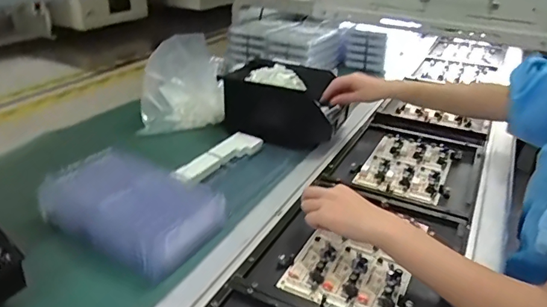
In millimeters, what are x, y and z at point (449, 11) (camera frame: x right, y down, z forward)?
(467, -377, 1184)

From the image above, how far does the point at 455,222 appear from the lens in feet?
2.072

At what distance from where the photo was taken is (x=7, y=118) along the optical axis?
244.1 cm

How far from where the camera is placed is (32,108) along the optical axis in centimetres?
253.6

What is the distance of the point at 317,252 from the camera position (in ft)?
1.882

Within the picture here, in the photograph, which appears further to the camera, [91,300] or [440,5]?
[440,5]

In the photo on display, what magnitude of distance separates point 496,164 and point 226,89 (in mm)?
518

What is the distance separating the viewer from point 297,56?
3.696 feet

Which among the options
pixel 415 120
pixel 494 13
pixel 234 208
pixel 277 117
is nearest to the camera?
pixel 234 208

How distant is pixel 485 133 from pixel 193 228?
66.1 cm

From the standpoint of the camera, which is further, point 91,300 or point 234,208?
point 234,208

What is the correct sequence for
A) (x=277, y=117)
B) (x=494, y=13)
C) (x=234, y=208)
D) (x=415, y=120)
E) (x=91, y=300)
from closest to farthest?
1. (x=91, y=300)
2. (x=234, y=208)
3. (x=277, y=117)
4. (x=415, y=120)
5. (x=494, y=13)

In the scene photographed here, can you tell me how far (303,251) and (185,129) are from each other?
403mm

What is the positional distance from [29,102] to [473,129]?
7.879ft

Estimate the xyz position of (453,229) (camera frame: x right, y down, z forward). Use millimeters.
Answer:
(252, 106, 625)

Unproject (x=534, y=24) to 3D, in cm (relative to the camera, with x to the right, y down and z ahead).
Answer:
(65.0, -32.0, 111.0)

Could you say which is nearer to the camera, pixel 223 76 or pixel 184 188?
pixel 184 188

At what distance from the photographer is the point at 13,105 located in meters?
2.477

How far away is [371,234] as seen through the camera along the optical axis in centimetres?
51.3

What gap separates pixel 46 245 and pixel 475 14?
3.633 ft

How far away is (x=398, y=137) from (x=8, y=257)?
678 millimetres

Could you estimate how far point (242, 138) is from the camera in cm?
80.3

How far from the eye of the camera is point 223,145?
0.771 meters
